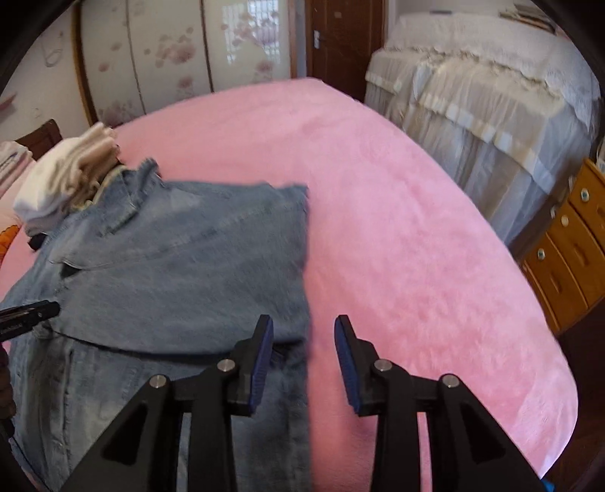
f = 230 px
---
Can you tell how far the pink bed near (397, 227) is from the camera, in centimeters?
25.1 centimeters

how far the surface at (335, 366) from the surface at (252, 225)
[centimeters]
16.2 centimeters

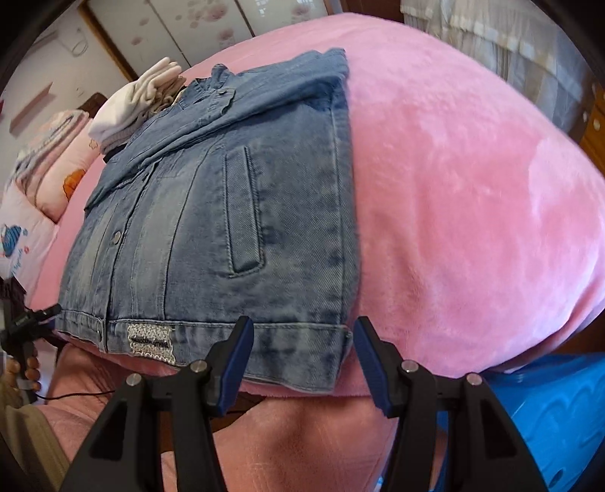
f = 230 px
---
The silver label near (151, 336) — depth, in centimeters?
16.3 centimeters

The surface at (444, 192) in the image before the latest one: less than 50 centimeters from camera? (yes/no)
yes

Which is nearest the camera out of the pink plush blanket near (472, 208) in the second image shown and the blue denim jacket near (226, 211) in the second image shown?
the pink plush blanket

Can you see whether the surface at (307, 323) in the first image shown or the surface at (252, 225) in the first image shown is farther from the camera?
the surface at (252, 225) in the first image shown

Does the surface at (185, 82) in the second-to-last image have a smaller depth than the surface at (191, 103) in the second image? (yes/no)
no

